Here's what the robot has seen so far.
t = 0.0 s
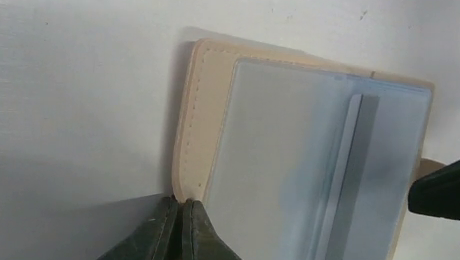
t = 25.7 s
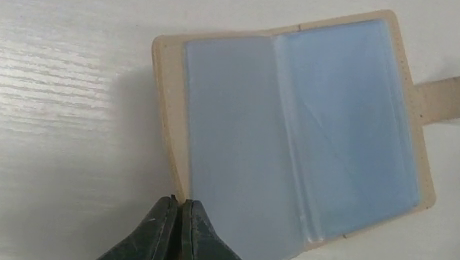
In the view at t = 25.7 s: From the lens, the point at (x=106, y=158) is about 17.3 cm away.
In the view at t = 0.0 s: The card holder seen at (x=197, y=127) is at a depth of 14.8 cm.
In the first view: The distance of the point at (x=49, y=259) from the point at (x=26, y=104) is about 4.8 cm.
